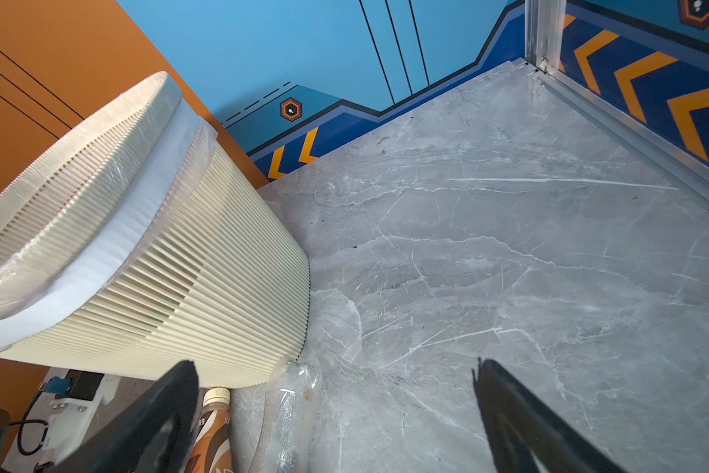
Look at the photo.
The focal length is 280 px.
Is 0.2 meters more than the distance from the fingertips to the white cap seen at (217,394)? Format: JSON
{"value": false}
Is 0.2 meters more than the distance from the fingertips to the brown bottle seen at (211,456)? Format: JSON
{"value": false}
